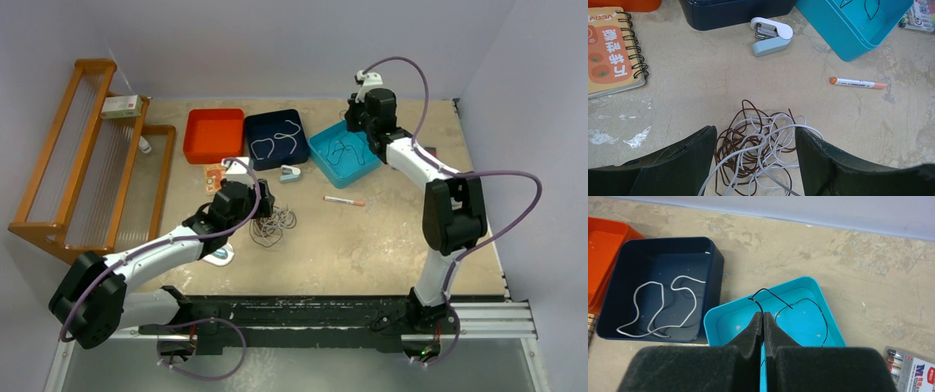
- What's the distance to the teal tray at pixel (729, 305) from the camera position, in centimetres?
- It's about 28.1 cm away.
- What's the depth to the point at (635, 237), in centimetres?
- Roughly 35.6 cm.
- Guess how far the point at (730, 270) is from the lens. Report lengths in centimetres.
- The camera is 35.4 cm from the point at (730, 270).
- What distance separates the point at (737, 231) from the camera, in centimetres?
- It's 37.8 cm away.
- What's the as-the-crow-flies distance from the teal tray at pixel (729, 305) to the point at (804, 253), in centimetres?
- About 17.7 cm.
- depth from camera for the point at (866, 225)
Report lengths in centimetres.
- Close to 33.8 cm.
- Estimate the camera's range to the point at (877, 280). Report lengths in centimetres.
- The camera is 31.3 cm from the point at (877, 280).
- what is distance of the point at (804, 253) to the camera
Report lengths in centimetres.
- The point at (804, 253) sits about 34.5 cm away.
